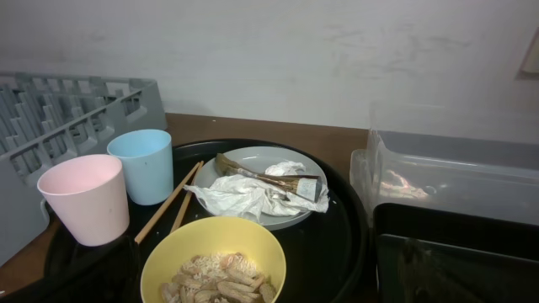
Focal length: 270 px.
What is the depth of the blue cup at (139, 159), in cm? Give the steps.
Real size ≈ 10.0 cm
Edge pixels: (138, 131), (143, 205)
Size in pixels = sqrt((143 - 138)^2 + (205 - 131)^2) = 74 px
Depth = focal length * real size / size in pixels = 270 * 10.0 / 74 = 36.5 cm
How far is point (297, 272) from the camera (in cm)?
28.0
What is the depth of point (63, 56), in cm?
65.9
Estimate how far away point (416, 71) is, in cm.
52.6
